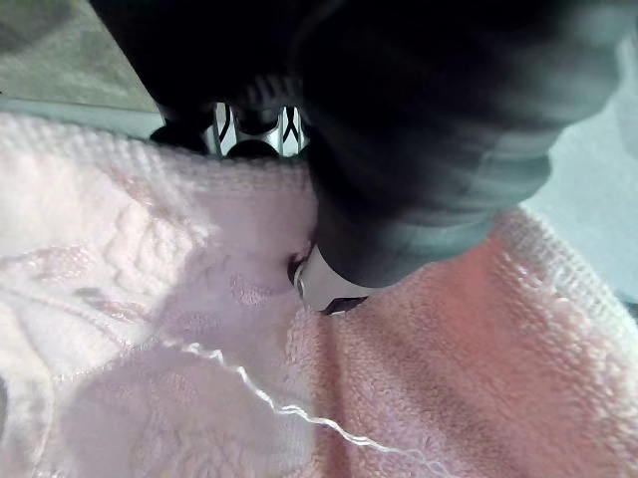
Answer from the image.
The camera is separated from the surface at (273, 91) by 7 cm.
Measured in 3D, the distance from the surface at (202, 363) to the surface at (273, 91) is 12 cm.
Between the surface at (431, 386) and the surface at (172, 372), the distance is 11 cm.
